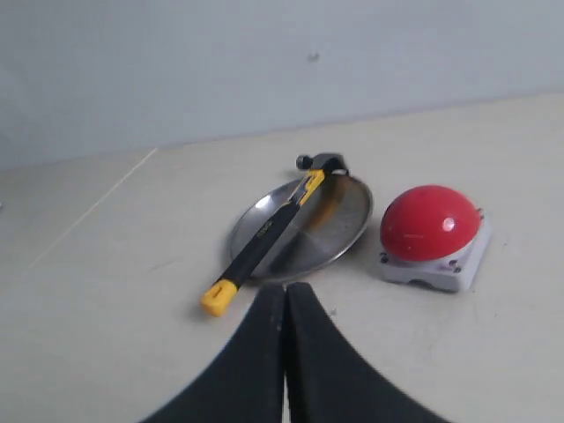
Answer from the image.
Operator: Find the hammer. Give the pixel, then the depth in mm. It may not be in the frame, in which case answer 'missing'.
Robot: (x=265, y=240), 527 mm
